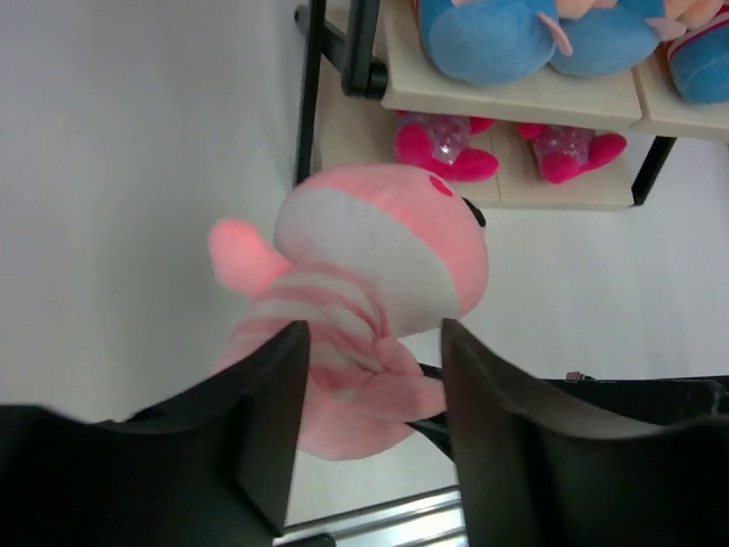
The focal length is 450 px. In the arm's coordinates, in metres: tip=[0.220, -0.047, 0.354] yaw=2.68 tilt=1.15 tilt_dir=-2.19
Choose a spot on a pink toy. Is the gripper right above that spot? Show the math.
Pink toy: at (378, 256)
Spot straight below the gripper: (347, 341)
Error right in the picture ≈ 0.018 m
Error up in the picture ≈ 0.040 m
Picture right, in the arm's axes = (cos(yaw), sin(yaw)) = (cos(2.68), sin(2.68)) = (-0.895, 0.445)
Picture up, in the arm's axes = (-sin(yaw), cos(yaw)) = (-0.445, -0.895)
Move = error right × picture right + error up × picture up = 0.018 × (-0.895, 0.445) + 0.040 × (-0.445, -0.895) = (-0.034, -0.028) m
New position = tip + move = (0.220, -0.047) + (-0.034, -0.028) = (0.186, -0.075) m
Length of the move = √((-0.034)² + (-0.028)²) = 0.044 m
Lined up (within 0.02 m)? 0.044 ≥ 0.02, so no
